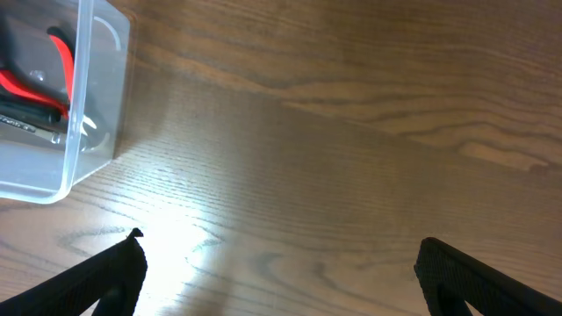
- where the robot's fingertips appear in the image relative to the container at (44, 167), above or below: below
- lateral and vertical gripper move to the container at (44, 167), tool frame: left by 10 inches, down by 3 inches
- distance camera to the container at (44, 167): 13 inches
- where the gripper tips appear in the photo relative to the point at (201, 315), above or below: above
